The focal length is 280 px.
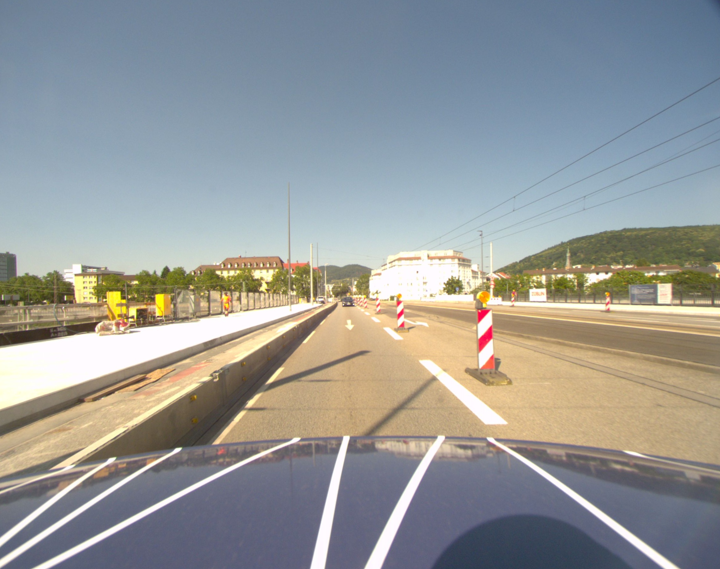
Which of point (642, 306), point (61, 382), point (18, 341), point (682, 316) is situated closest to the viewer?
point (61, 382)

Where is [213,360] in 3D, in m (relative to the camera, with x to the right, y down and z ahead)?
(-4.15, 2.12, 7.57)

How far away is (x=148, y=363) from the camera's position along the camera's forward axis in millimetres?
6289

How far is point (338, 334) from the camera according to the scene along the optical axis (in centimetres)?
1144

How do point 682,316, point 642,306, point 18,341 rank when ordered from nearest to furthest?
1. point 18,341
2. point 682,316
3. point 642,306

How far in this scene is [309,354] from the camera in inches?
305

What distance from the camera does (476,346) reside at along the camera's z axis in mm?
8274

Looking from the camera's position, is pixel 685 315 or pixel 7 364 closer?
pixel 7 364

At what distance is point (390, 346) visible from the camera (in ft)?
28.0

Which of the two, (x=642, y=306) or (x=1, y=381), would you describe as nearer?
(x=1, y=381)

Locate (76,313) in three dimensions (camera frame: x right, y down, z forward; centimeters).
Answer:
(-1114, 112, 1040)

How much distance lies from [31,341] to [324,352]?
10.0m

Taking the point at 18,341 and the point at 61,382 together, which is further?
the point at 18,341

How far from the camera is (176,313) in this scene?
15.2m

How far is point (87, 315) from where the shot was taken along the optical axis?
10819 millimetres

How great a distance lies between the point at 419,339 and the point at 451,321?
16.0ft

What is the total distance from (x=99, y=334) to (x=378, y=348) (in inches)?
390

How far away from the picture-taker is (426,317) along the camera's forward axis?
56.9ft

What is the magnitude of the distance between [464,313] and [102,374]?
17.9m

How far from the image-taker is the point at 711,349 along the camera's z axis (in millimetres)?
6840

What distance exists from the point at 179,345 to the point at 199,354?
3.19ft

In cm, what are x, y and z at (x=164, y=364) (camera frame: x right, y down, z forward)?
(-477, 195, 652)

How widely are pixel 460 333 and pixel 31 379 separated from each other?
38.1 ft
